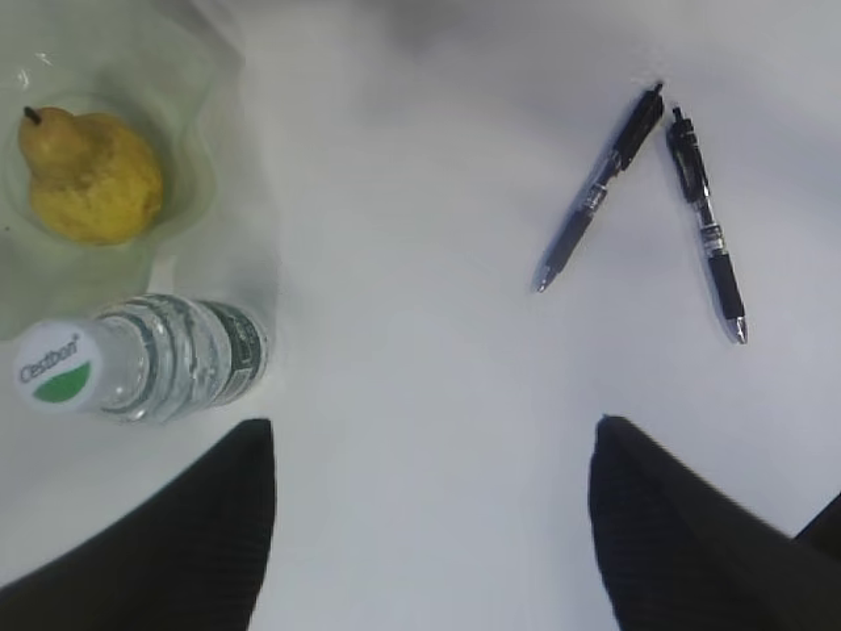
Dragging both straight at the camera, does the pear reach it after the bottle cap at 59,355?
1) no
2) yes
2)
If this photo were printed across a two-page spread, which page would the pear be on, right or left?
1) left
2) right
1)
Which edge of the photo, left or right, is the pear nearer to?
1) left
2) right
1)
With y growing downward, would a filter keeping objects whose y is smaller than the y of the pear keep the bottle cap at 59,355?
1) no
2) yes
1)
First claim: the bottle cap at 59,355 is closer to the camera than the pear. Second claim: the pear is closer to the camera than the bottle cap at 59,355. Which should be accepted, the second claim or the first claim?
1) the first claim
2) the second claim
1)
